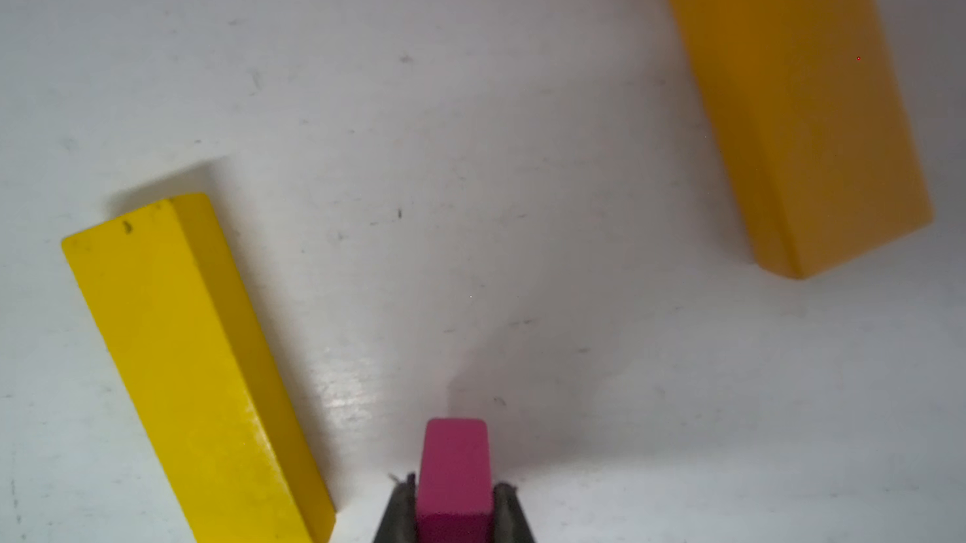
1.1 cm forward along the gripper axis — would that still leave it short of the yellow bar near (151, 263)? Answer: yes
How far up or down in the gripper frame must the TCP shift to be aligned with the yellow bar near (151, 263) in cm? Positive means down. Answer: -4.3
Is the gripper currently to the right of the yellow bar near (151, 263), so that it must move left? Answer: yes
